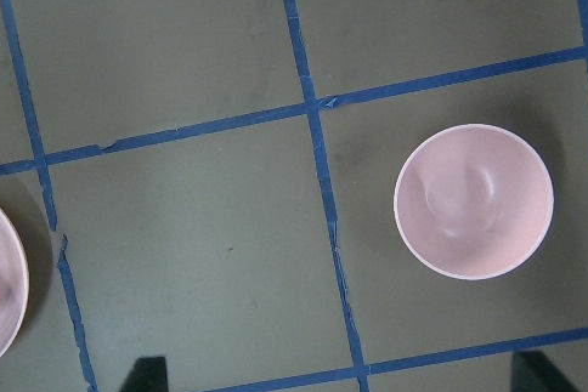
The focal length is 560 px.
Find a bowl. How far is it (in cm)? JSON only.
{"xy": [474, 192], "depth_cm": 46.5}
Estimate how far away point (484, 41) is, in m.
0.46
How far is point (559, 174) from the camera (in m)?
0.47
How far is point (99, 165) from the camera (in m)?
0.48
